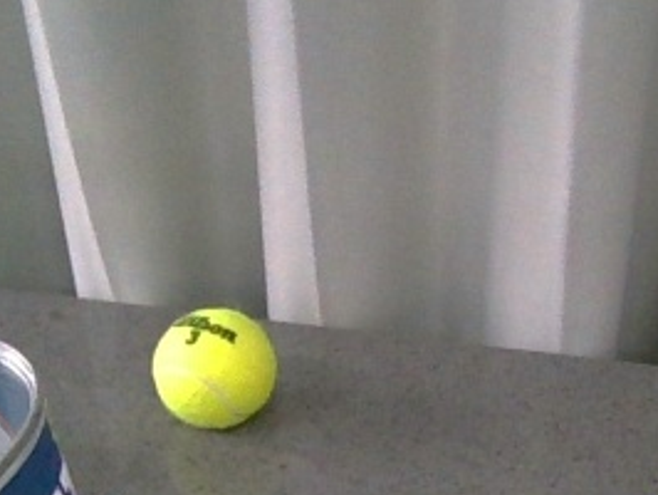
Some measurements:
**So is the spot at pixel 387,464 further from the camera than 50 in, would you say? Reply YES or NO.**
NO.

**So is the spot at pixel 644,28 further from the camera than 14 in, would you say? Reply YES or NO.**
YES.

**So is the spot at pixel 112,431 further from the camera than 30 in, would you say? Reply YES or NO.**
NO.

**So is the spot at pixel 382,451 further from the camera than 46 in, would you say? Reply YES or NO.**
NO.

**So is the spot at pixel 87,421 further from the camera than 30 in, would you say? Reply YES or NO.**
NO.

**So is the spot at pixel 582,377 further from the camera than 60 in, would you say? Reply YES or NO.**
NO.

